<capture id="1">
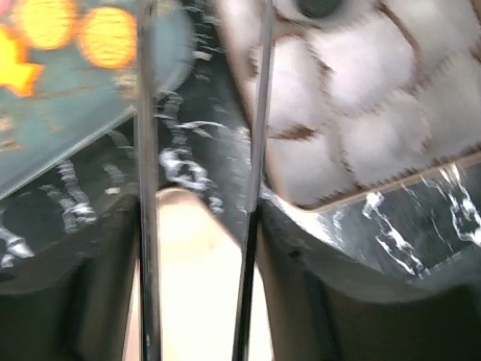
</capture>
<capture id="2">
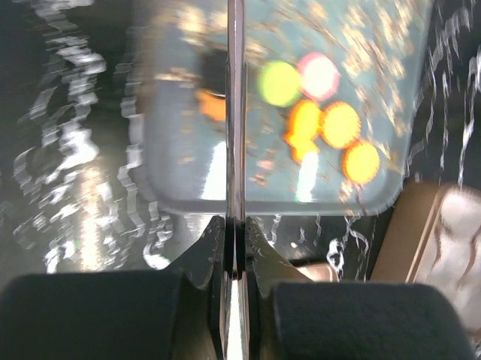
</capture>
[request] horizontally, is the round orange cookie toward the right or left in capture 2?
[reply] right
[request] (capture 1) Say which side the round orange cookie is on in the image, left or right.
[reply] left
